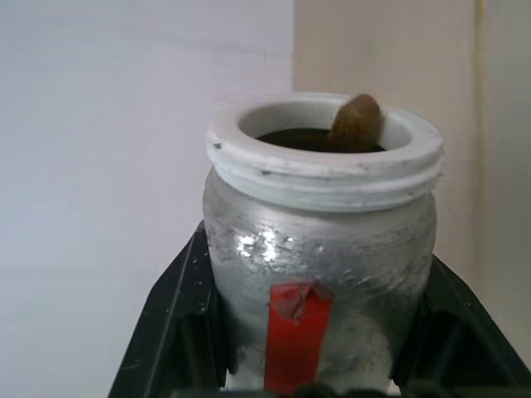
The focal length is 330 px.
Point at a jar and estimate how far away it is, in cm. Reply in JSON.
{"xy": [343, 221], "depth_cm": 5.3}
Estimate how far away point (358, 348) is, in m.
0.060
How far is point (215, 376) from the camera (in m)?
0.067
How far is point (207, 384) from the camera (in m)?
0.065
